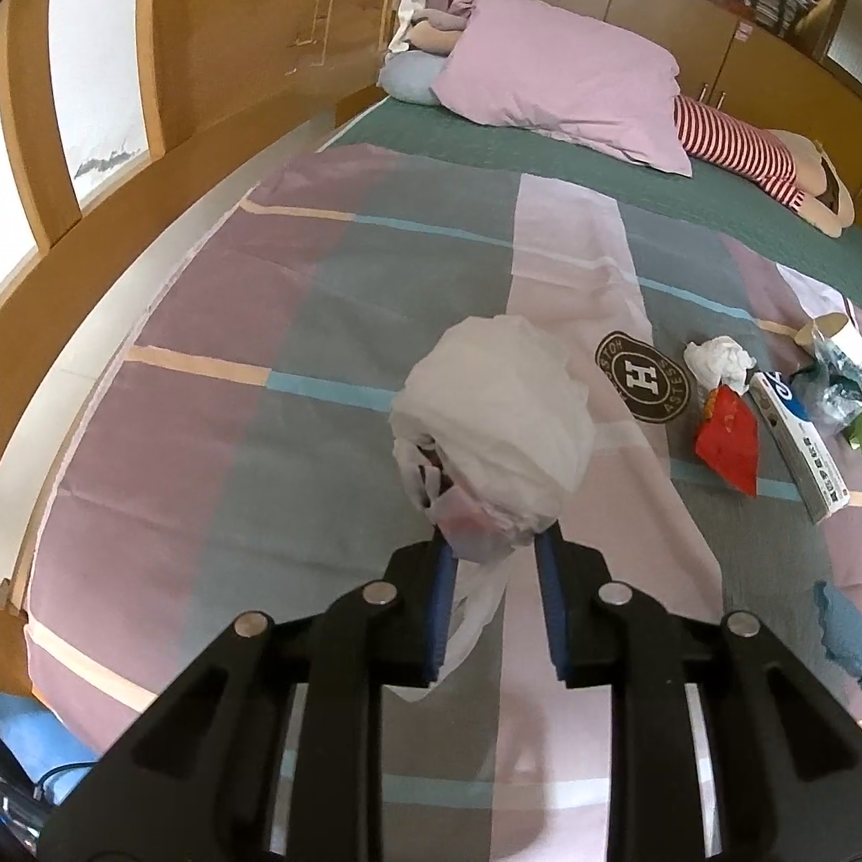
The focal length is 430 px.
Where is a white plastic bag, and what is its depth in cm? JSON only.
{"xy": [499, 422], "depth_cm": 9.6}
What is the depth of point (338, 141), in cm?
49.8
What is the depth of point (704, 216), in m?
0.557
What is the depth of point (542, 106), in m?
0.580
